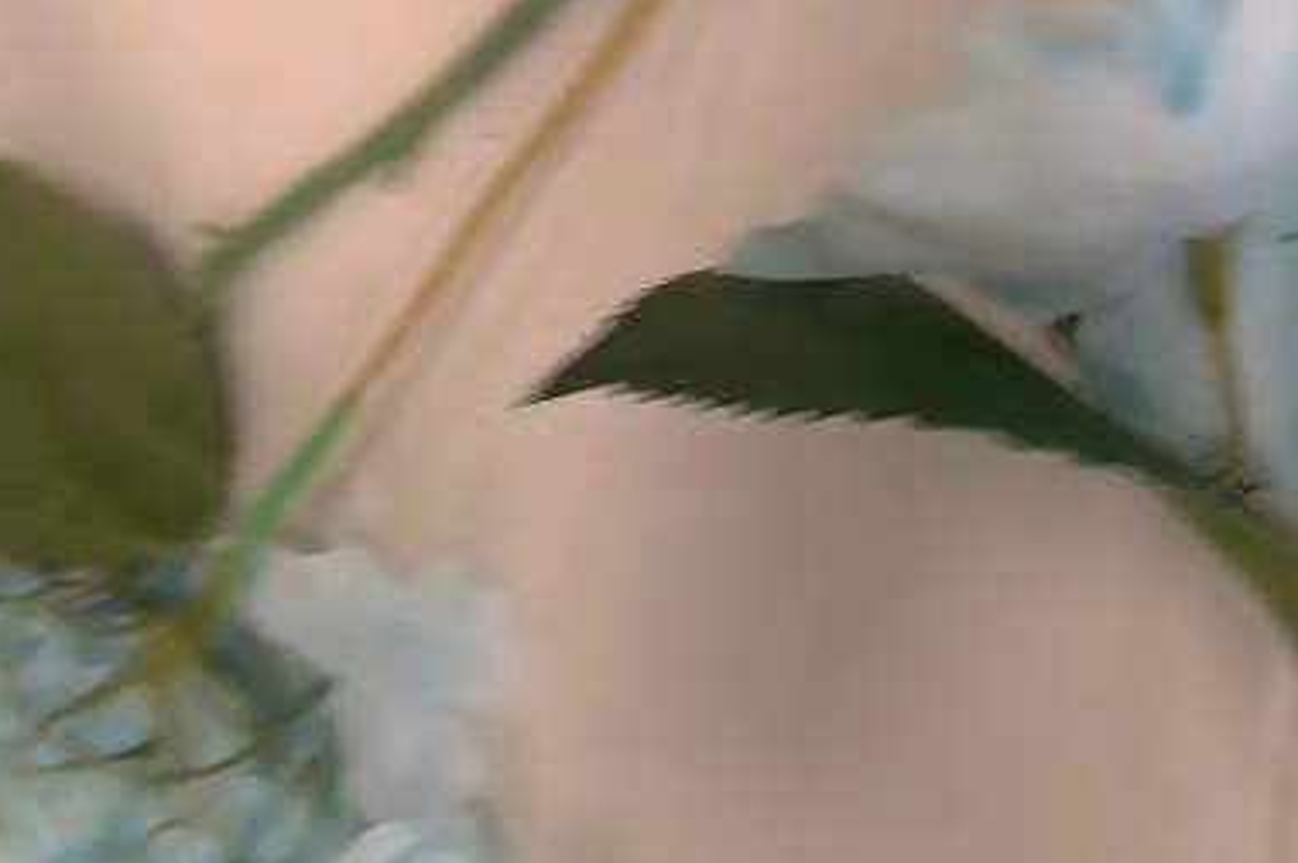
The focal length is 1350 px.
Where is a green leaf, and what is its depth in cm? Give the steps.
Location: (63, 381)
Opposite edges: (80, 200), (80, 566)
Size in pixels = 566 - 200 = 366 px
Physical size ≈ 8.1 cm
Distance from the camera = focal length × physical size / size in pixels = 1350 × 8.1 / 366 = 29.9 cm
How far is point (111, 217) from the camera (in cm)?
31.8
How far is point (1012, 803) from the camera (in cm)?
23.0
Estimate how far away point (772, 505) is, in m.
0.241
